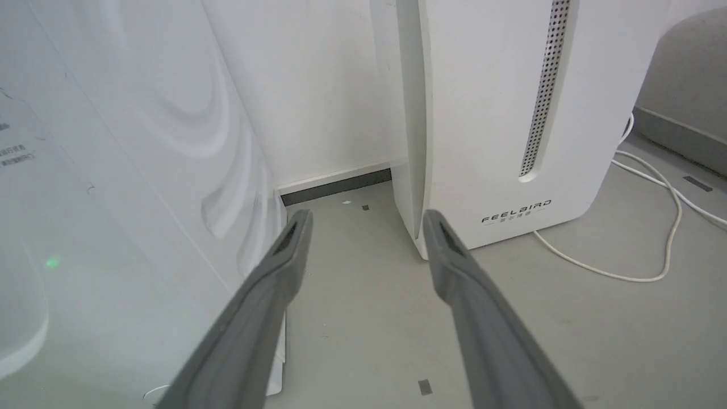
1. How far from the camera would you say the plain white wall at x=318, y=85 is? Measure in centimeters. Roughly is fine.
67 cm
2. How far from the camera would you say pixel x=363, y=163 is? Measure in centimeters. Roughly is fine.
82 cm
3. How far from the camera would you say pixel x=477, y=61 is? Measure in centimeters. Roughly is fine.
33 cm
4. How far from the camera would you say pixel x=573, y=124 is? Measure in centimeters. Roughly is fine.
42 cm
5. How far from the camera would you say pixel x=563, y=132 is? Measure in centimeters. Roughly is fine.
43 cm
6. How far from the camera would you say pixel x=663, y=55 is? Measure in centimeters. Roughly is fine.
68 cm
